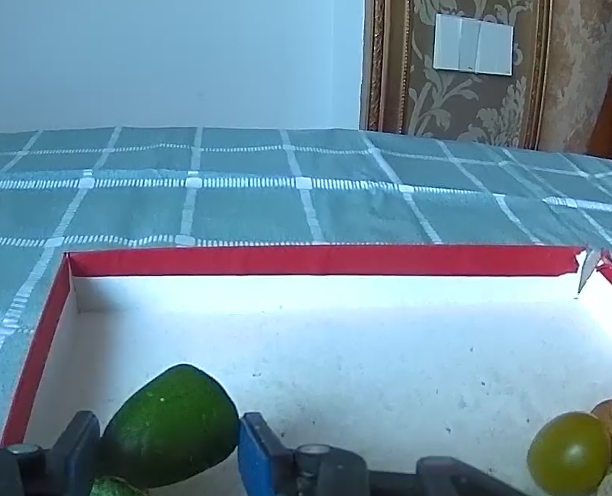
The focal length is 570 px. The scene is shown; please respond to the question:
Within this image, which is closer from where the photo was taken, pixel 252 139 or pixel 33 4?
pixel 252 139

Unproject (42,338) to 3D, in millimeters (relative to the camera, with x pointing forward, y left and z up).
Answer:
(210, 105, -36)

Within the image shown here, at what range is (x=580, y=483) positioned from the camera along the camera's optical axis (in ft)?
0.613

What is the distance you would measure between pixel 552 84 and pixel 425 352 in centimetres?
98.3

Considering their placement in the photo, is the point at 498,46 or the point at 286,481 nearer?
the point at 286,481

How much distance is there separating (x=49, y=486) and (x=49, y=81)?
0.753 meters

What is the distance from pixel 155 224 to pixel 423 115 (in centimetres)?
62.5

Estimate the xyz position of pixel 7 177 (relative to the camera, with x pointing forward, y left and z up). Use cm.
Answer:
(43.6, 25.2, 6.4)

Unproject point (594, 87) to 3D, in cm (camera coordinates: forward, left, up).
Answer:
(111.5, -65.9, 35.5)

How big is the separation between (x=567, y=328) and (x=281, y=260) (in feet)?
0.577

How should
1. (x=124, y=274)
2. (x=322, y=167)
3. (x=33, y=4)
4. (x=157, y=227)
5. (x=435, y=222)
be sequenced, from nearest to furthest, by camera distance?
1. (x=124, y=274)
2. (x=157, y=227)
3. (x=435, y=222)
4. (x=322, y=167)
5. (x=33, y=4)

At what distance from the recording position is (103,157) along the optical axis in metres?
0.508

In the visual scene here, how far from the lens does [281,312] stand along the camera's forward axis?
0.290m

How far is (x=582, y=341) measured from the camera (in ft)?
0.985

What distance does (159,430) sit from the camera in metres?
0.140

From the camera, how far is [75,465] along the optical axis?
0.099 metres

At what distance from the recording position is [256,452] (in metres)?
0.116

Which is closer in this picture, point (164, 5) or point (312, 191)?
point (312, 191)

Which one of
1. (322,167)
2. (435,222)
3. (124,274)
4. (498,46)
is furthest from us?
(498,46)

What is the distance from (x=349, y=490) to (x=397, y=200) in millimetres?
391

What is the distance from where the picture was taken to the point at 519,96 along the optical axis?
37.93 inches

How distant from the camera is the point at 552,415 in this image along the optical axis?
24.6 centimetres

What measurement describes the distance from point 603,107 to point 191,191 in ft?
3.413
